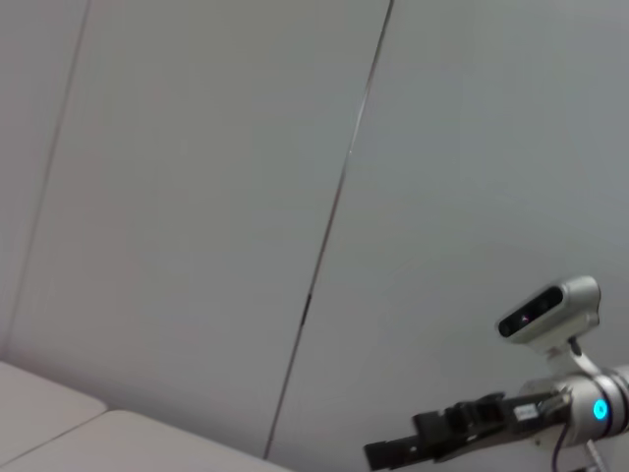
How far off is the spot at pixel (615, 325) from whoever took this picture, in metres? Return JSON.
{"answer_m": 0.69}
What's the range from the camera to the spot at pixel (440, 97), in metres? Return JSON.
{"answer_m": 0.72}
What depth would a depth sensor at the camera report for the spot at pixel (84, 29), in metres? Return JSON.
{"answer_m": 0.80}
What is the distance between the camera and the spot at pixel (598, 147), in metres? Return JSON.
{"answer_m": 0.69}
From this vantage point, how far off is the spot at pixel (251, 281), in metres? Return JSON.
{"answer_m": 0.77}
